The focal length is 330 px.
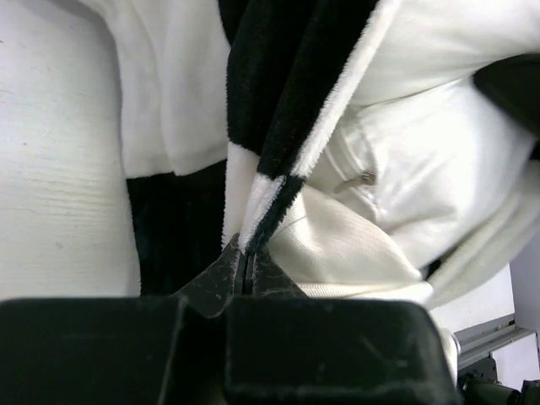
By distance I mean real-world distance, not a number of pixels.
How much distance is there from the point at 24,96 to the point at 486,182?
291mm

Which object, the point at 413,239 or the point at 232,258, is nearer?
the point at 232,258

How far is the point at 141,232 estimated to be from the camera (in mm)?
241

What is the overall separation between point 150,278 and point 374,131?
0.594 ft

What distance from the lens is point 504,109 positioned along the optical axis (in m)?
0.177

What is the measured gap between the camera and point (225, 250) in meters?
0.124

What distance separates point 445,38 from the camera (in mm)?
161

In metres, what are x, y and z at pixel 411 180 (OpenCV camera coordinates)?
(0.080, -0.014, 0.179)

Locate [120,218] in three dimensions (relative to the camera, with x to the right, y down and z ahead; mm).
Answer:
(-103, 9, 238)

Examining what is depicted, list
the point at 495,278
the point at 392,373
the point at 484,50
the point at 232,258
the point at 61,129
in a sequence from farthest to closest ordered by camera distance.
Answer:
the point at 495,278 → the point at 61,129 → the point at 484,50 → the point at 232,258 → the point at 392,373

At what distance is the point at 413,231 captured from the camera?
0.190 m

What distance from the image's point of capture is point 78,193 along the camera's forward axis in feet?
0.736

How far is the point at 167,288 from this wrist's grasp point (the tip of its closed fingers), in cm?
12.0

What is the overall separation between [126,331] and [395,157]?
6.68 inches

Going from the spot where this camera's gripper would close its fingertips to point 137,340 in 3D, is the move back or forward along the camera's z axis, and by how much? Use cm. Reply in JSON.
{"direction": "back", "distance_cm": 11.7}

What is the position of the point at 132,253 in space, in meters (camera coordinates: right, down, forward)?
(-0.095, 0.035, 0.240)

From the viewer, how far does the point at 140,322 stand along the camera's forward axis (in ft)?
0.111

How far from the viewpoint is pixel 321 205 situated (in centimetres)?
17.9

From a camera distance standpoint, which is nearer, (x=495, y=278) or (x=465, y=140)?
(x=465, y=140)

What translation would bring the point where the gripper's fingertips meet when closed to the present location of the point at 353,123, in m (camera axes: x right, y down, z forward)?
(0.053, -0.060, 0.024)

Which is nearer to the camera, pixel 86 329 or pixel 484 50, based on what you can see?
pixel 86 329

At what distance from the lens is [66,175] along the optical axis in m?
0.221

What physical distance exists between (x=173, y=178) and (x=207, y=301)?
0.567 feet

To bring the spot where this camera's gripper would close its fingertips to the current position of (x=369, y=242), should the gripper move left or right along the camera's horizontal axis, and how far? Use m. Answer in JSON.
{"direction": "right", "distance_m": 0.061}

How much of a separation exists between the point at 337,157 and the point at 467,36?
0.279 feet

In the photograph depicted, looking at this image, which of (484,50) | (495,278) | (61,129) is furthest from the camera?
(495,278)

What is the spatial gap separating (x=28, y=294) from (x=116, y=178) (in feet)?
0.302
